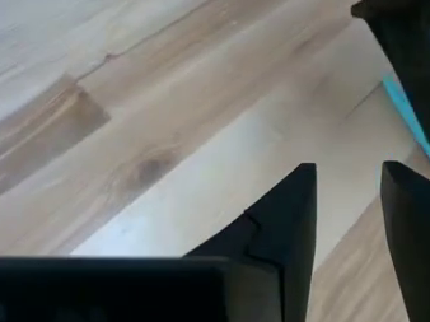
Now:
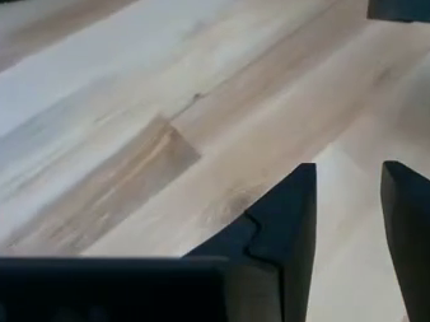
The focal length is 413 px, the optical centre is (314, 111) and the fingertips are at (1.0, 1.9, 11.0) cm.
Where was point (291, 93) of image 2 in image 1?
[211, 57]
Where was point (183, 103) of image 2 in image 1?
[94, 63]
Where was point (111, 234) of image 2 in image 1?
[3, 198]
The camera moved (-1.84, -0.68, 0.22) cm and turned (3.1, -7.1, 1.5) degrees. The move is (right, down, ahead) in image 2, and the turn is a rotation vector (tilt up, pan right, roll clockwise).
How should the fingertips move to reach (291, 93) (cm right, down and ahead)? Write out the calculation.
In image 1: (211, 57)
Lens distortion: small
Corrected for the turn = (211, 57) rotated by (-3.1, 7.1, -1.5) degrees = (263, 83)
Shift in x = 263 − 291 = -28 px
Pixels from centre = 263 − 314 = -51 px
Depth = (focal length × move right − pixels from centre × move ahead) ÷ shift = (413 × (-1.84) − (-51) × 0.22) ÷ (-28) = (-759.92 − (-11.22)) ÷ (-28) = -748.7 ÷ (-28) = 26.7 cm
Right of the camera = (x − centre x) × depth ÷ focal length = (291 − 314) × 26.7 ÷ 413 = -1.5 cm
Down from the camera = (y − centre y) × depth ÷ focal length = (93 − 111) × 26.7 ÷ 413 = -1.2 cm
From the fingertips = (right, down, depth) − fingertips = (-1.5, -1.2, 26.7) − (1.0, 1.9, 11.0) = (-2.5, -3.1, 15.7) cm
Between the fingers? no
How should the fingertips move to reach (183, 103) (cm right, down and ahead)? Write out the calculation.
In image 1: (94, 63)
Lens distortion: small, but the parallax is too slight for a reliable depth
Estimated depth ≈ 24.9 cm
Right of the camera = (x − centre x) × depth ÷ focal length = (183 − 314) × 24.9 ÷ 413 = -7.9 cm
Down from the camera = (y − centre y) × depth ÷ focal length = (103 − 111) × 24.9 ÷ 413 = -0.5 cm
From the fingertips = (right, down, depth) − fingertips = (-7.9, -0.5, 24.9) − (1.0, 1.9, 11.0) = (-8.9, -2.4, 13.9) cm
Between the fingers? no
